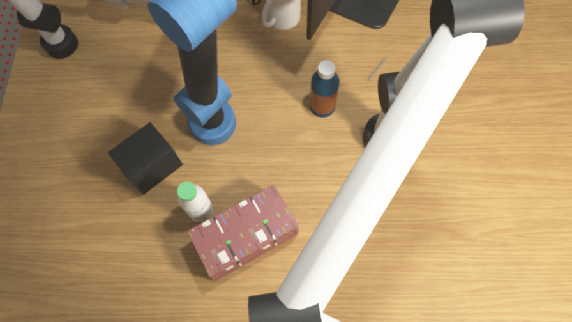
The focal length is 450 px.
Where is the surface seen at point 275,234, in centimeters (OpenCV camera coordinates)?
(-1.8, 12.2, 76.0)

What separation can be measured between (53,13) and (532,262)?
100.8 centimetres

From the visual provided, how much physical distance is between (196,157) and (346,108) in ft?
1.02

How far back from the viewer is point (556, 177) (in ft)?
2.80

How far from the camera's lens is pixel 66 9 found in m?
1.03

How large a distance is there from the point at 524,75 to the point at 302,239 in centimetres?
57.1

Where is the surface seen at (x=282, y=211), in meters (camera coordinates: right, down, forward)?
(-0.006, 0.086, 0.774)

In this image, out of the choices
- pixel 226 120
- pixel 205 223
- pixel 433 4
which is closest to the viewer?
pixel 433 4

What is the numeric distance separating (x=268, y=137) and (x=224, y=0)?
40.6cm

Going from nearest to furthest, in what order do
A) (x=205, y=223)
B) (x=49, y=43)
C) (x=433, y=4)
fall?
(x=433, y=4) < (x=205, y=223) < (x=49, y=43)

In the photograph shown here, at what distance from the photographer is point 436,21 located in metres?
0.47

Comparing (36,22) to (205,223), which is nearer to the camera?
(205,223)

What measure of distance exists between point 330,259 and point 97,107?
0.69m

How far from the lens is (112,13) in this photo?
3.342 ft

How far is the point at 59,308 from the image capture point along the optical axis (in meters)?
0.79

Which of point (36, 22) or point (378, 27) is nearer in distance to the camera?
point (36, 22)

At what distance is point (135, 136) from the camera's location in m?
0.82

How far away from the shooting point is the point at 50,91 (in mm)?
948

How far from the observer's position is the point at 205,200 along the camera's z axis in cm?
78.0

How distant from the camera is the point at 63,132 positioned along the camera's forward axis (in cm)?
91.2

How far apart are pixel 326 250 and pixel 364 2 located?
0.72 m

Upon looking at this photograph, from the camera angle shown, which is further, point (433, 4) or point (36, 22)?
point (36, 22)

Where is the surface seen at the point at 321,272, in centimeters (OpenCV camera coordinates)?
(3.4, 10.7, 43.7)
